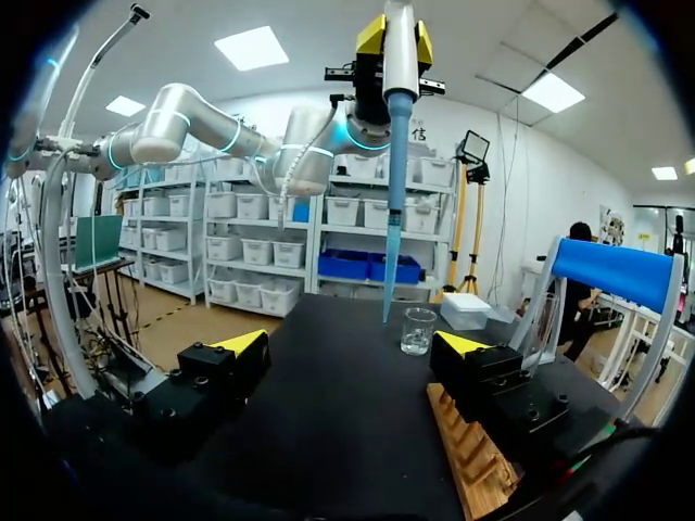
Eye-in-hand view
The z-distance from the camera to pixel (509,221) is 226 cm.
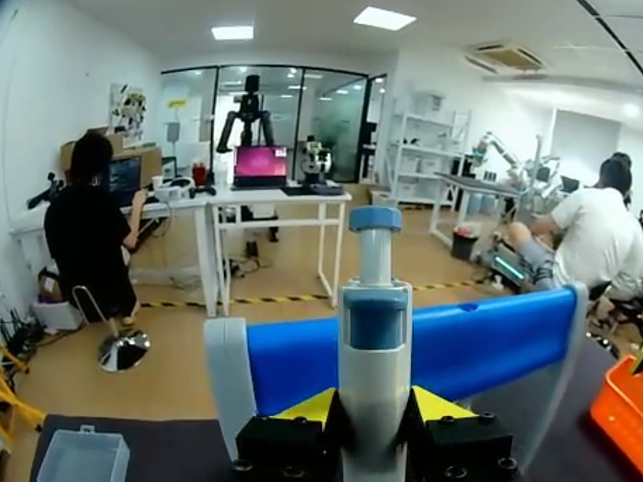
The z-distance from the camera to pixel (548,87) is 317 cm.
